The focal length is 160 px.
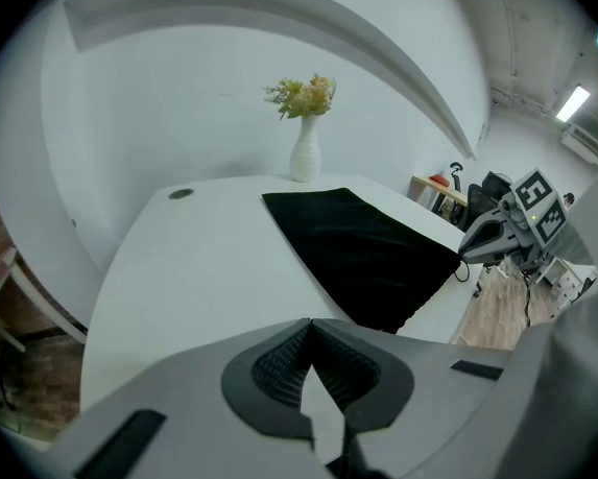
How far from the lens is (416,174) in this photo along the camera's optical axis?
51.52 inches

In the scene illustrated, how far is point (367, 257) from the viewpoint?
0.686 feet

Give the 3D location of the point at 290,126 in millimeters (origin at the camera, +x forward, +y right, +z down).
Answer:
(610, -41, -495)

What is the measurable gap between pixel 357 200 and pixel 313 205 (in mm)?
123

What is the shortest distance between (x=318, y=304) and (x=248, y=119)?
686 mm

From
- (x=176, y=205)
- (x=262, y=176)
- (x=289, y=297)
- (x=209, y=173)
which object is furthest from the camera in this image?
(x=209, y=173)

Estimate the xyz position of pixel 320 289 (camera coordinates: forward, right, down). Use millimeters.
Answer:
(171, 24, 56)

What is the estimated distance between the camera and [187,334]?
0.112 m

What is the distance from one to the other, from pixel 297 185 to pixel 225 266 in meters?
0.347

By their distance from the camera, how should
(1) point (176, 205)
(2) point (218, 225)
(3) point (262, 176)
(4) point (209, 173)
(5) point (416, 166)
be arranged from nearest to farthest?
1. (2) point (218, 225)
2. (1) point (176, 205)
3. (3) point (262, 176)
4. (4) point (209, 173)
5. (5) point (416, 166)

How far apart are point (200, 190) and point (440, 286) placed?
547mm

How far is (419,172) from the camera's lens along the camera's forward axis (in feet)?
4.314

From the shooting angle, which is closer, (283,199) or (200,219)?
(200,219)

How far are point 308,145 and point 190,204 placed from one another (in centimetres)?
34.9

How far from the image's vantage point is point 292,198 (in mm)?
344

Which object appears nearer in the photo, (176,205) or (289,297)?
(289,297)

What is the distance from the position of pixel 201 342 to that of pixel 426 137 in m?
1.874

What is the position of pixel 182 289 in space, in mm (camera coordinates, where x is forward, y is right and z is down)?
(148, -130, 55)

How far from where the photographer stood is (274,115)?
55.3 cm

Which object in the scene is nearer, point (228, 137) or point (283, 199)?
point (283, 199)

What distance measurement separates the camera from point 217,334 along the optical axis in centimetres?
11.8

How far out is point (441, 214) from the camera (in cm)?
230.1

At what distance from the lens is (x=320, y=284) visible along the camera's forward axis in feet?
0.578
